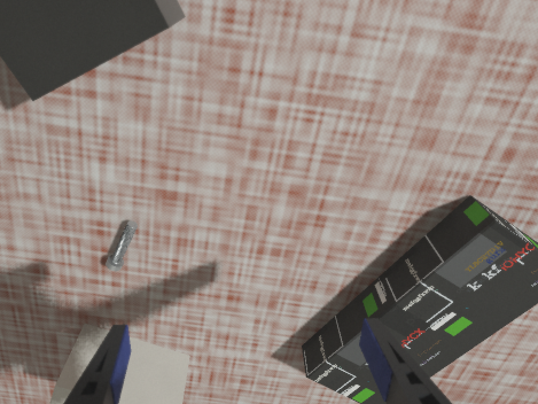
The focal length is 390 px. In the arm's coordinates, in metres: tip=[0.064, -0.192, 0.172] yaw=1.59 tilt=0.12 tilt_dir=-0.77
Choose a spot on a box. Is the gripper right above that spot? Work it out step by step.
Box: pixel (438, 300)
Where the gripper would land: (247, 220)
Gap right in the picture ≈ 0.098 m
Gap up in the picture ≈ -0.029 m
Picture right, in the arm's axes = (cos(yaw), sin(yaw)) = (cos(1.59), sin(1.59)) = (-0.019, 1.000)
Picture up, in the arm's axes = (-sin(yaw), cos(yaw)) = (-1.000, -0.019)
Move = gap right × picture right + gap up × picture up = 0.098 × (-0.019, 1.000) + (-0.029) × (-1.000, -0.019) = (0.027, 0.099) m
Goal = tip + move = (0.064, -0.192) + (0.027, 0.099) = (0.091, -0.093) m
Distance to move = √(0.027² + 0.099²) = 0.103 m
Lined up (within 0.02 m)? 0.103 ≥ 0.02, so no
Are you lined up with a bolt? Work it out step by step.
Bolt: pixel (122, 247)
Where the gripper would land: (247, 220)
Gap right in the picture ≈ -0.067 m
Gap up in the picture ≈ -0.015 m
Picture right, in the arm's axes = (cos(yaw), sin(yaw)) = (cos(1.59), sin(1.59)) = (-0.019, 1.000)
Picture up, in the arm's axes = (-sin(yaw), cos(yaw)) = (-1.000, -0.019)
Move = gap right × picture right + gap up × picture up = -0.067 × (-0.019, 1.000) + (-0.015) × (-1.000, -0.019) = (0.016, -0.067) m
Goal = tip + move = (0.064, -0.192) + (0.016, -0.067) = (0.080, -0.259) m
Distance to move = √(0.016² + (-0.067)²) = 0.069 m
Lined up (within 0.02 m)? 0.069 ≥ 0.02, so no
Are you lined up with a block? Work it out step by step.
Block: pixel (141, 390)
Where the gripper would land: (247, 220)
Gap right in the picture ≈ -0.059 m
Gap up in the picture ≈ -0.100 m
Picture right, in the arm's axes = (cos(yaw), sin(yaw)) = (cos(1.59), sin(1.59)) = (-0.019, 1.000)
Picture up, in the arm's axes = (-sin(yaw), cos(yaw)) = (-1.000, -0.019)
Move = gap right × picture right + gap up × picture up = -0.059 × (-0.019, 1.000) + (-0.100) × (-1.000, -0.019) = (0.101, -0.057) m
Goal = tip + move = (0.064, -0.192) + (0.101, -0.057) = (0.165, -0.249) m
Distance to move = √(0.101² + (-0.057)²) = 0.116 m
Lined up (within 0.02 m)? 0.116 ≥ 0.02, so no
